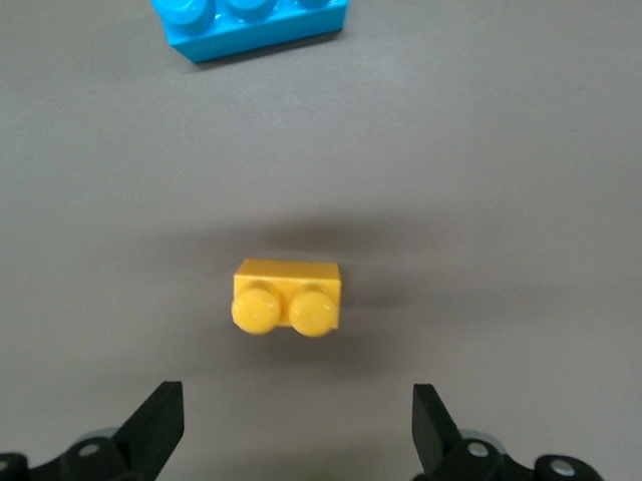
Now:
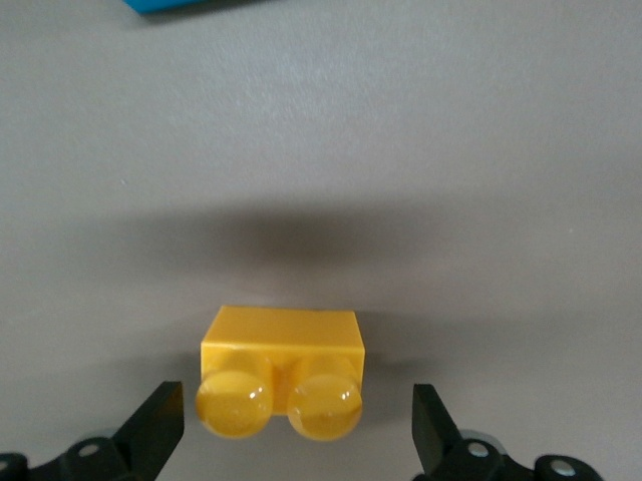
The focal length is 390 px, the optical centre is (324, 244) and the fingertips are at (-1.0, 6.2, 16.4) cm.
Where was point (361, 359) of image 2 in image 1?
[338, 287]
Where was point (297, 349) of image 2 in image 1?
[295, 280]
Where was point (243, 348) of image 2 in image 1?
[260, 279]
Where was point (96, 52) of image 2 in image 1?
[165, 87]
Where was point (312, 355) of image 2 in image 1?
[305, 284]
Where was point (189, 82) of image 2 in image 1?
[225, 106]
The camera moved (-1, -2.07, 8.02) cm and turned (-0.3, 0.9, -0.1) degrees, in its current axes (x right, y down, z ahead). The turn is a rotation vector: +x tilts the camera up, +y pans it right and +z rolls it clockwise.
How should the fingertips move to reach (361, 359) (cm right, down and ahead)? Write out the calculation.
In image 1: (338, 287)
Lens distortion: small
Without the rotation = (338, 287) rotated by (0.3, -0.9, 0.1) degrees = (332, 285)
Parallax in y = 285 - 359 = -74 px
Pixels from centre = 285 - 244 = 41 px
Depth = (focal length * move down - pixels from centre * move ahead) / parallax = (390 * (-2.07) - 41 * 8.02) / (-74) = (-807.3 - 328.82) / (-74) = -1136.12 / (-74) = 15.4 cm
Right of the camera = (x - centre x) * depth / focal length = (361 - 324) * 15.4 / 390 = 1.5 cm
Down from the camera = (y - centre y) * depth / focal length = (359 - 244) * 15.4 / 390 = 4.5 cm
Offset = (right, down, depth) - fingertips = (1.5, 4.5, 15.4) - (-1.0, 6.2, 16.4) = (2.5, -1.7, -1.0) cm
Would the fingertips close on that exact spot? maybe
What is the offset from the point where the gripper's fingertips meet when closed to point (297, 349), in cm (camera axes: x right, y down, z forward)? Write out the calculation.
In image 1: (295, 280)
Lens distortion: small
Without the rotation = (295, 280) rotated by (0.3, -0.9, 0.1) degrees = (289, 278)
Parallax in y = 278 - 349 = -71 px
Pixels from centre = 278 - 244 = 34 px
Depth = (focal length * move down - pixels from centre * move ahead) / parallax = (390 * (-2.07) - 34 * 8.02) / (-71) = (-807.3 - 272.68) / (-71) = -1079.98 / (-71) = 15.2 cm
Right of the camera = (x - centre x) * depth / focal length = (297 - 324) * 15.2 / 390 = -1.1 cm
Down from the camera = (y - centre y) * depth / focal length = (349 - 244) * 15.2 / 390 = 4.1 cm
Offset = (right, down, depth) - fingertips = (-1.1, 4.1, 15.2) - (-1.0, 6.2, 16.4) = (-0.1, -2.1, -1.2) cm
Would the fingertips close on that exact spot? no
